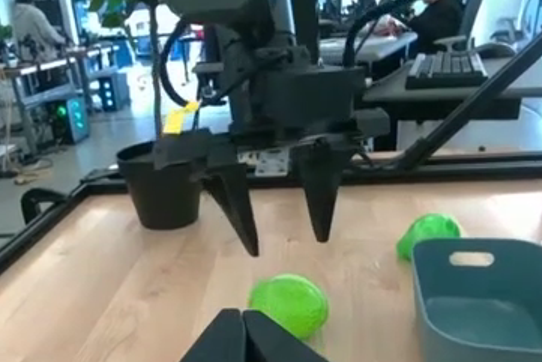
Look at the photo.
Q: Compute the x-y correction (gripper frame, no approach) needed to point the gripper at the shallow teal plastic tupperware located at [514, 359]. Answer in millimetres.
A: 174 mm right, 102 mm down
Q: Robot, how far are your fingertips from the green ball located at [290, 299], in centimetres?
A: 30.0 cm
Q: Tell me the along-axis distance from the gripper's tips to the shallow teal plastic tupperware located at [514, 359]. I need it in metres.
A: 0.150 m
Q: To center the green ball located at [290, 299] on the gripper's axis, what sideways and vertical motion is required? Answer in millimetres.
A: 62 mm right, 120 mm down
